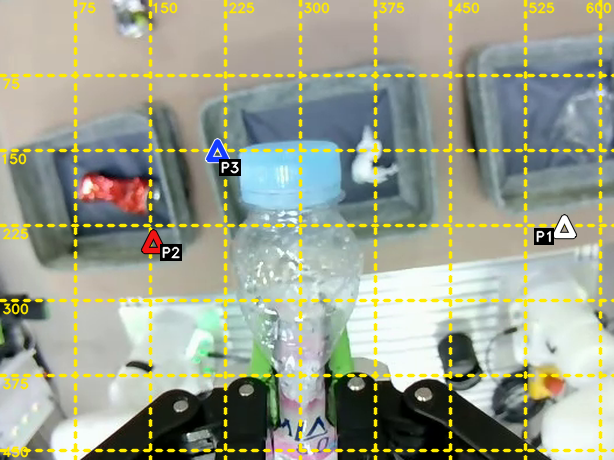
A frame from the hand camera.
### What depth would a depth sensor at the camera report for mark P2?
~0.665 meters

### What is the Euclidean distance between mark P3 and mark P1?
~0.545 meters

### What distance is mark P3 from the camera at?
~0.570 meters

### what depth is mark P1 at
~0.600 meters

